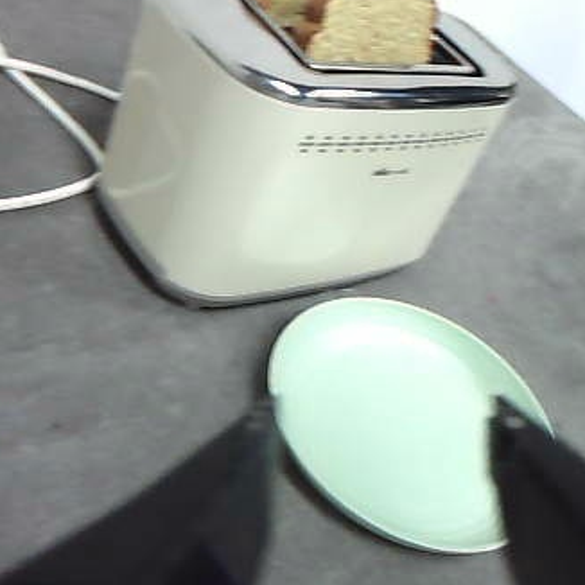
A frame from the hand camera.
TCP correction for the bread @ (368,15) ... Left by 1 cm, up by 4 cm.
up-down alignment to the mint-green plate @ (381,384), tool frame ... Down by 20 cm.
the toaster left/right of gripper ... Left.
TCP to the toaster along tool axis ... 34 cm.
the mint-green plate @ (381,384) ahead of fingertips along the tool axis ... 36 cm.
